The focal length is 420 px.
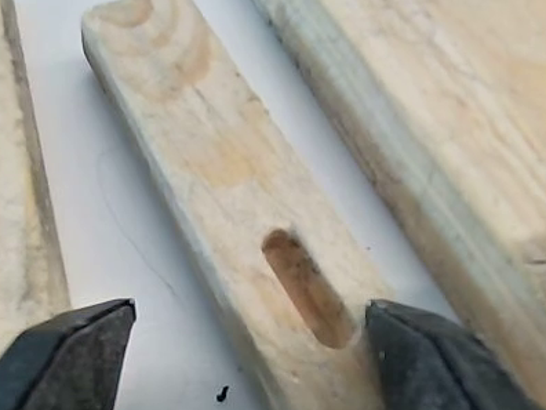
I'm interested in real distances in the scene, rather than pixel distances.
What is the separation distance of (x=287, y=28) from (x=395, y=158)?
0.071 metres

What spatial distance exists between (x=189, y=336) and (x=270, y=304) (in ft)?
0.095

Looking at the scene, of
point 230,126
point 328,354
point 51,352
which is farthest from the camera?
point 230,126

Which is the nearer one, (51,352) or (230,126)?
(51,352)

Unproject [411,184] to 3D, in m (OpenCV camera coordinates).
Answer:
(0.039, -0.005, 0.126)

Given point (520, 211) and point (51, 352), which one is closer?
point (51, 352)

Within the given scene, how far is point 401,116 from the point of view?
4.92 inches

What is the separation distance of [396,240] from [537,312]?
4.4 cm

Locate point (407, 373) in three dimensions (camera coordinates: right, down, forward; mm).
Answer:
(24, 30, 74)

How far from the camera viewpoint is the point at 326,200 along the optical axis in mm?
112

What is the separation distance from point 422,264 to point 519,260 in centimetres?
3.0

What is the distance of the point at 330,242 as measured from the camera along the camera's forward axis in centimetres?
10.6

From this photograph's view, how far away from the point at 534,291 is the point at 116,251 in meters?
0.108

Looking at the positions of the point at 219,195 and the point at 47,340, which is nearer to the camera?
the point at 47,340

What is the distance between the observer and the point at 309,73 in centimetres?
16.3

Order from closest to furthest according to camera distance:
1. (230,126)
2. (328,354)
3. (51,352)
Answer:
(51,352) → (328,354) → (230,126)

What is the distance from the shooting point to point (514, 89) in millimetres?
135

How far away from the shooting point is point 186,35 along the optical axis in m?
0.140

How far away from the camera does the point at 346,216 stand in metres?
0.137

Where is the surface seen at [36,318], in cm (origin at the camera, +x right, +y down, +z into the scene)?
(-5.2, 2.5, 8.5)

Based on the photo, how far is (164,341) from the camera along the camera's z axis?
107 millimetres

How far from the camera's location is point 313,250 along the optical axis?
104mm

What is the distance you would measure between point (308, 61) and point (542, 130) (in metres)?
0.077
